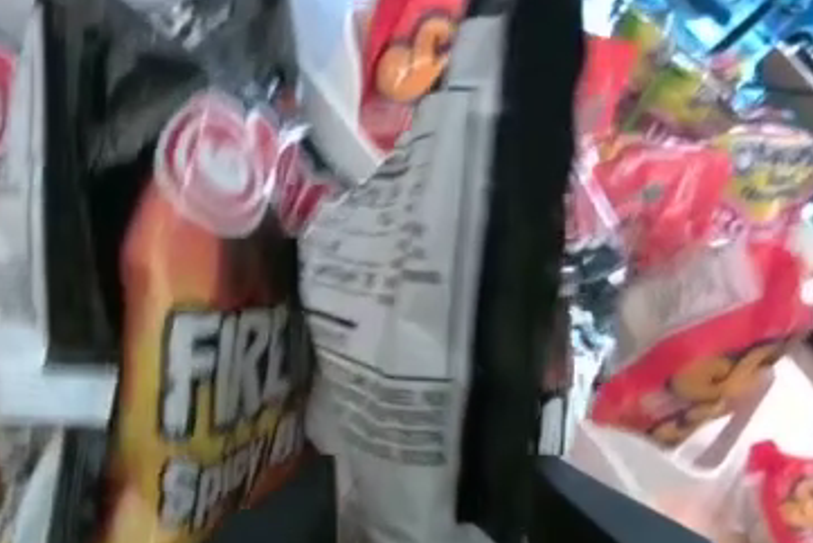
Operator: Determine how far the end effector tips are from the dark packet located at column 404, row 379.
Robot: About 0.9in from the dark packet located at column 404, row 379.
